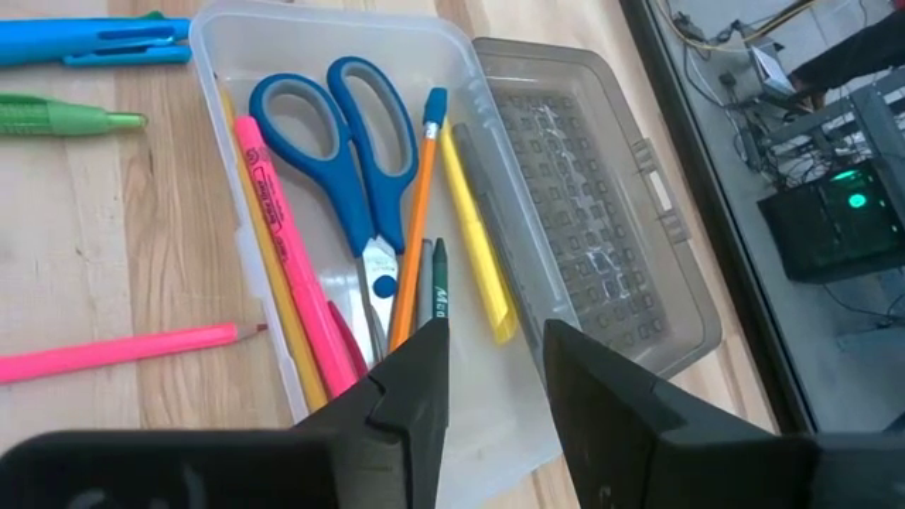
<question>How far away along the pointing direction is the dark green pencil at [441, 277] from the gripper fingertips?
A) 11 centimetres
B) 7 centimetres</question>
<answer>A)</answer>
<question>sideways and vertical correction to aim the gripper at the pink highlighter at [328, 347]?
A) left: 6 centimetres and down: 4 centimetres
B) left: 6 centimetres and up: 4 centimetres
C) right: 6 centimetres and down: 4 centimetres
D) right: 6 centimetres and up: 4 centimetres</question>
<answer>A)</answer>
<question>How much approach distance remains between the fingertips and the yellow marker at [491, 284]?
A) 19 centimetres
B) 11 centimetres</question>
<answer>B)</answer>
<question>Please report the distance between the lens and the orange pencil at [434, 108].
A) 7 centimetres
B) 11 centimetres
C) 16 centimetres
D) 24 centimetres</question>
<answer>D)</answer>
<question>Estimate the sideways and vertical offset of the orange pencil at [434, 108] from the gripper's line of sight.
A) right: 2 centimetres and down: 4 centimetres
B) right: 2 centimetres and up: 4 centimetres
C) left: 2 centimetres and up: 4 centimetres
D) left: 2 centimetres and down: 4 centimetres</question>
<answer>C)</answer>
